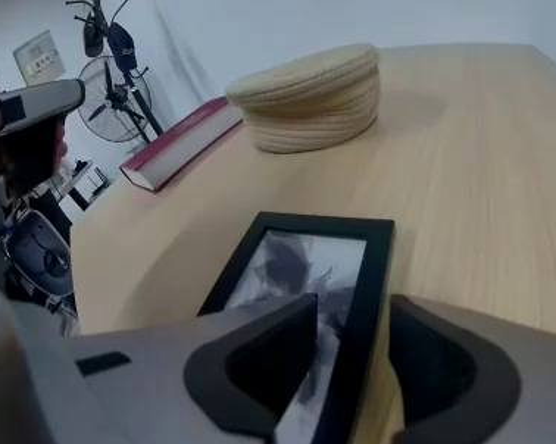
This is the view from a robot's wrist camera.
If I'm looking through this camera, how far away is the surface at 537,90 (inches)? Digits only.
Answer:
5.4
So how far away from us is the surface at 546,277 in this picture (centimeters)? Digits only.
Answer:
6.5
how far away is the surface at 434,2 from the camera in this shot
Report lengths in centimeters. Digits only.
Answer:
34.6
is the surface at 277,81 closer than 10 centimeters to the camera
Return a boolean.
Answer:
false
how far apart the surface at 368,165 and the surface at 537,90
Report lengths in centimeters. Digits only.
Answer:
31.0
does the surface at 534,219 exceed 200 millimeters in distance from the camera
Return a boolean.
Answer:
false
